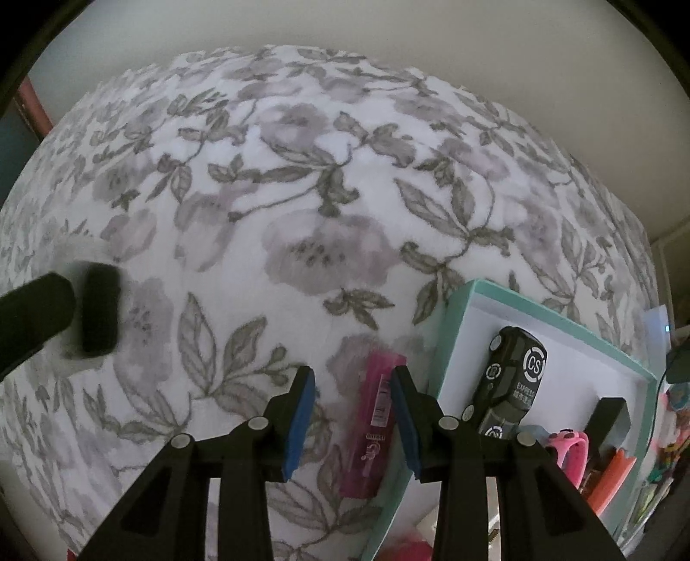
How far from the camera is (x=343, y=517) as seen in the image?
0.114m

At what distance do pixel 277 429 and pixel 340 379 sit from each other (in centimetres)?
6.3

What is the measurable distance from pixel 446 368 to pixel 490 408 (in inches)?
1.55

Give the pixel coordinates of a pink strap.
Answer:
(571, 449)

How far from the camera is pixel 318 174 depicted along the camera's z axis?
0.540 ft

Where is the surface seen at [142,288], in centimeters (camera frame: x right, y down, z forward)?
(-13.4, -1.1, 13.4)

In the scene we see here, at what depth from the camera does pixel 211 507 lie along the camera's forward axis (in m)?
0.107

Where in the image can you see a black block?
[608,410]

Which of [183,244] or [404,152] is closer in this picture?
[183,244]

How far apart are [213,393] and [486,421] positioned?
0.145 m

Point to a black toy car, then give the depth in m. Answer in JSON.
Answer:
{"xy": [515, 379], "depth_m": 0.112}

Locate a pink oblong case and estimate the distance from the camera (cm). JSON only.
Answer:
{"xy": [373, 427], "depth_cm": 11.9}

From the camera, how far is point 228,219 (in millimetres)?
151

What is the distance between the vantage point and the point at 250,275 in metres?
0.144

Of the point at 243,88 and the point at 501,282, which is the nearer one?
the point at 501,282

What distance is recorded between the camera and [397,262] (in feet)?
0.503

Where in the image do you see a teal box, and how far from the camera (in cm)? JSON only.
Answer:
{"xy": [553, 316], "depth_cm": 12.6}

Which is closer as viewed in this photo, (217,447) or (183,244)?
(217,447)

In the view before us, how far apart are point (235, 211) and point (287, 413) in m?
0.131

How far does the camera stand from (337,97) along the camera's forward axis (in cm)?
19.3

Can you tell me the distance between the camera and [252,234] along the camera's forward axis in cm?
15.0

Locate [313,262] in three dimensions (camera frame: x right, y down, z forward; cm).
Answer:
(-2.1, -2.4, 14.9)
